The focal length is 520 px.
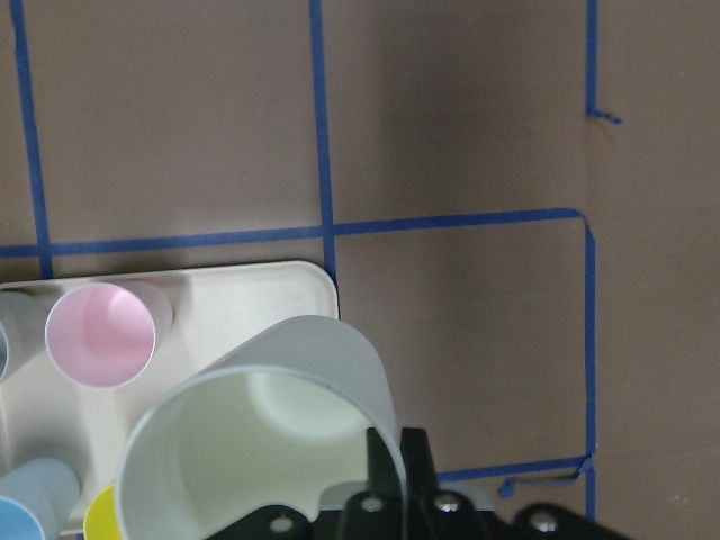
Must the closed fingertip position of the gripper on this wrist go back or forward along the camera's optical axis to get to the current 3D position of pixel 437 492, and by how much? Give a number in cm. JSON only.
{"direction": "back", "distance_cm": 4.2}

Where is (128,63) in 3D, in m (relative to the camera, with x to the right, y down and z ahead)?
(-0.192, -0.172, 0.428)

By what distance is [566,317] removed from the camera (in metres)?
0.489

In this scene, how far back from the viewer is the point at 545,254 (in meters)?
0.480

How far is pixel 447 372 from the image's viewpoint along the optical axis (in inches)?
19.09

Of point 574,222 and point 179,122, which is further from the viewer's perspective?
point 574,222

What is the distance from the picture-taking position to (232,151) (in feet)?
1.457

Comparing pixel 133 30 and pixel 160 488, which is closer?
pixel 160 488

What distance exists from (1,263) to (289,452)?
371mm

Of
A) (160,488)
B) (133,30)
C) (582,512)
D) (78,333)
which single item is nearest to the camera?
(160,488)

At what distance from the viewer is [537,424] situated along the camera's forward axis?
499 millimetres

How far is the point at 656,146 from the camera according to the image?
0.476m

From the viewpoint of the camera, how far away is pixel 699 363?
507 millimetres

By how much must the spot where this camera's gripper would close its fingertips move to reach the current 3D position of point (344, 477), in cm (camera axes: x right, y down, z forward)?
(-1.9, 1.9, 3.3)

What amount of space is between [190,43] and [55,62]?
4.32 inches

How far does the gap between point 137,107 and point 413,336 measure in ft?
1.010

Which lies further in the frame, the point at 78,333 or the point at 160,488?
the point at 78,333

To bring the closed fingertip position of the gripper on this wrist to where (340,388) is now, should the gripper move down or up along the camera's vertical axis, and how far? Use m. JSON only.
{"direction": "up", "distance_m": 0.028}

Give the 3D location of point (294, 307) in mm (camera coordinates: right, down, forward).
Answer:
(-61, 31, 463)

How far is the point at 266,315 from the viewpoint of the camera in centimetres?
46.2

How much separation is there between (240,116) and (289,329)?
0.306 metres

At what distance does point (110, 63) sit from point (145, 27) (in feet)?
0.135

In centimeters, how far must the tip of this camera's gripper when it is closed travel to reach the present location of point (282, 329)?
6.2

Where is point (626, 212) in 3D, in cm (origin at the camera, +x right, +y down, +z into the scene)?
(24.3, -5.6, 48.1)

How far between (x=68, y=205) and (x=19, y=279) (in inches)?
2.99

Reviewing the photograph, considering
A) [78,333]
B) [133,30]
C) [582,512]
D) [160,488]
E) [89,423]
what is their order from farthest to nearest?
[582,512]
[89,423]
[133,30]
[78,333]
[160,488]

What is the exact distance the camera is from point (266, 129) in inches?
17.49
